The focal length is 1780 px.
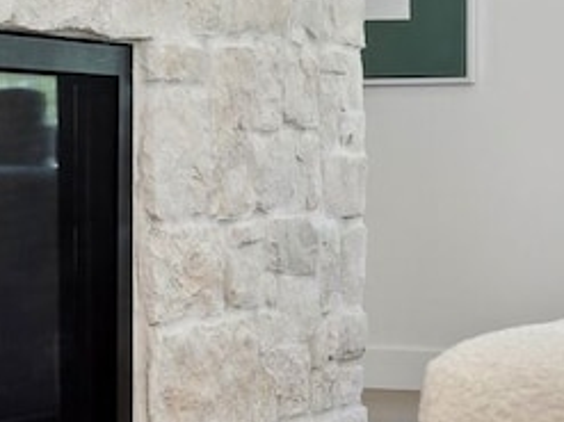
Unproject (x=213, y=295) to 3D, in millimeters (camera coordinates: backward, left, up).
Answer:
(-3321, 127, -157)

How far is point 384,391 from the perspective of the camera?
5244mm

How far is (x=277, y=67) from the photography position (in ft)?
11.8

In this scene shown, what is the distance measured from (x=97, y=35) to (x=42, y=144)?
205 mm

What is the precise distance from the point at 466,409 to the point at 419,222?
142 inches

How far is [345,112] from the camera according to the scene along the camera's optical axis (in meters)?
3.96

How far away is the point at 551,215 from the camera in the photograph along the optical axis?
16.8 ft

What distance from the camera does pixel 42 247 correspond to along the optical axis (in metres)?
2.99

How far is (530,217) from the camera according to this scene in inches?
203

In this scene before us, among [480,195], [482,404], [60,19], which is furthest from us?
[480,195]

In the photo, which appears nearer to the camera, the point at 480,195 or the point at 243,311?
the point at 243,311

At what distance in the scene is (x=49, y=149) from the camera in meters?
2.99

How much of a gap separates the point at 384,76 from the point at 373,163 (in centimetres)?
26

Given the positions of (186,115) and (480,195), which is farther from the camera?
(480,195)

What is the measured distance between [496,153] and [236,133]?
1.91 metres

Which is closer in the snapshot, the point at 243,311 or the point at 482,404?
the point at 482,404

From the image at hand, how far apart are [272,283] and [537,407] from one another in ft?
6.42

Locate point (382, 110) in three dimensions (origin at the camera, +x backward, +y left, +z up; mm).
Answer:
(-5308, -296, 298)

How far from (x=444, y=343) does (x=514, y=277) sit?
0.28m

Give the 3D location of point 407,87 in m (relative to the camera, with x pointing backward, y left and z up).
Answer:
(-5.27, -0.37, 0.36)

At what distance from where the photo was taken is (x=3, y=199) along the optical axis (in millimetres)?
2867

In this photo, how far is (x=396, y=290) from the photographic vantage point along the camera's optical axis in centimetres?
530

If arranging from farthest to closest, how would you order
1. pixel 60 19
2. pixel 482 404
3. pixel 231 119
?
1. pixel 231 119
2. pixel 60 19
3. pixel 482 404
